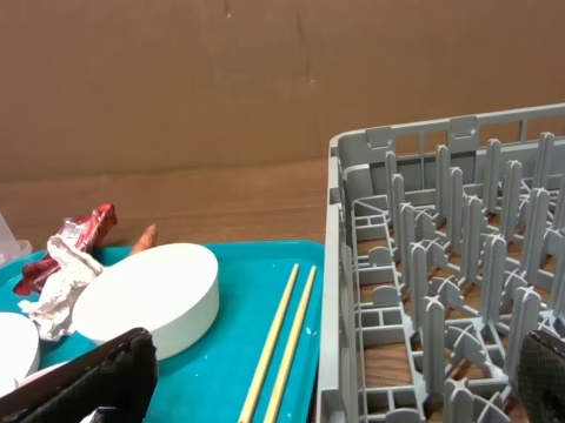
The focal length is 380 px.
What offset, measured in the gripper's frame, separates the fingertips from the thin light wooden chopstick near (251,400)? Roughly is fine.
6 cm to the left, 16 cm down and 12 cm forward, relative to the hand.

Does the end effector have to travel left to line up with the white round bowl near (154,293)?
Yes

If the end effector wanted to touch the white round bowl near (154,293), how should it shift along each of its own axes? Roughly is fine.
The hand-frame displacement from the fingertips to the white round bowl near (154,293) is 16 cm to the left, 14 cm down and 21 cm forward.

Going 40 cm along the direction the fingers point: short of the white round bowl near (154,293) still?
No

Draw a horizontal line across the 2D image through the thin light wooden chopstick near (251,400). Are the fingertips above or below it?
The fingertips appear above the thin light wooden chopstick near (251,400) in the 2D image.

